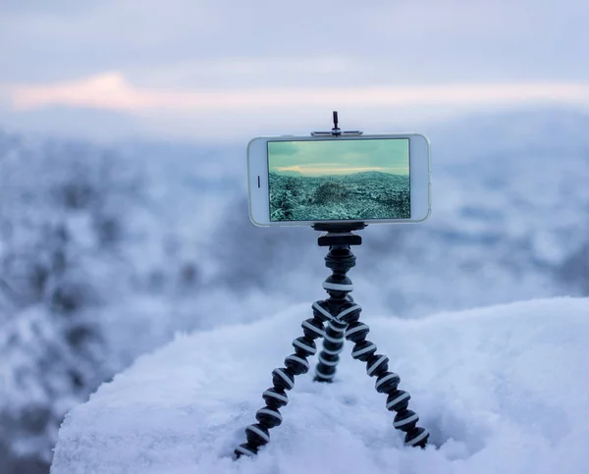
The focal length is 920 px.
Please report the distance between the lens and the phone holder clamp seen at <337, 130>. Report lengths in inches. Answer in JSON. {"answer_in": 29.5}
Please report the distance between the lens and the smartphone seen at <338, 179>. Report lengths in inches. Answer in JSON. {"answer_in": 29.9}
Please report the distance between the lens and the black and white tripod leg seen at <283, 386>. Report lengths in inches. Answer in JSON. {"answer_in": 30.2}
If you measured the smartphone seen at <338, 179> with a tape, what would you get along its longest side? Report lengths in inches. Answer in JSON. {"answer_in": 5.8}
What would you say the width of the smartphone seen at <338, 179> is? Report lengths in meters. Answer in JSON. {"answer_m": 0.069}
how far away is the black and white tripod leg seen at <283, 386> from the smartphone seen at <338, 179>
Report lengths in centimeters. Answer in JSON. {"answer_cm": 17.8}
